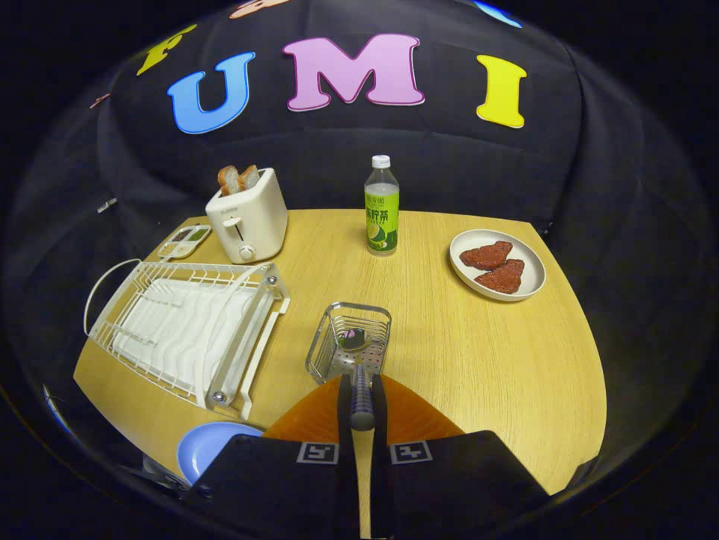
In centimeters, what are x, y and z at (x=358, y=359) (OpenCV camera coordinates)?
(-0.2, 12.4, 28.0)

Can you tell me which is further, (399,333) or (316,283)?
(316,283)

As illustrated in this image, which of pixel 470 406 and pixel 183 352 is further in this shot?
pixel 183 352

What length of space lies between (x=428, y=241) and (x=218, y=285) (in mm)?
442

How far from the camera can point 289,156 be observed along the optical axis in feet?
2.007

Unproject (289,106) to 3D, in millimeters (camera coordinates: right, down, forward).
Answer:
(-190, -504, 497)

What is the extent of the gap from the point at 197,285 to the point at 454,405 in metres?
0.508

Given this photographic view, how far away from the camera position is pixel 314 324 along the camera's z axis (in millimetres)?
359

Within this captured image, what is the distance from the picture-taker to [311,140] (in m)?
0.576

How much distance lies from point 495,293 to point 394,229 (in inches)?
8.68

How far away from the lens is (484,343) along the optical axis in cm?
30.3

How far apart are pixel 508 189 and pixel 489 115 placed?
0.916 feet

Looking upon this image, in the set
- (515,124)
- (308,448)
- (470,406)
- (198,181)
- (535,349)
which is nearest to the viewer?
(308,448)

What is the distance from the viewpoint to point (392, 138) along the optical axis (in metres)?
0.563

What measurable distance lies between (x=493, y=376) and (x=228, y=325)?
403mm

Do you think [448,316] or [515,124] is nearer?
[448,316]

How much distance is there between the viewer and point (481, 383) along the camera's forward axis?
0.254 m

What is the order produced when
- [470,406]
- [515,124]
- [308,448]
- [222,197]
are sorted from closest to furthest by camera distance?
1. [308,448]
2. [470,406]
3. [222,197]
4. [515,124]

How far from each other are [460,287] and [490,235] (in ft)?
0.613

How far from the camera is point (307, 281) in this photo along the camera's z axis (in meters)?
0.436

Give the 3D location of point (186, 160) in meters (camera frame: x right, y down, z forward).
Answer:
(-0.588, -0.436, 0.597)

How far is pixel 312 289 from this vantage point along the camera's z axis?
1.381ft

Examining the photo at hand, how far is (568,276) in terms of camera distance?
0.650 meters
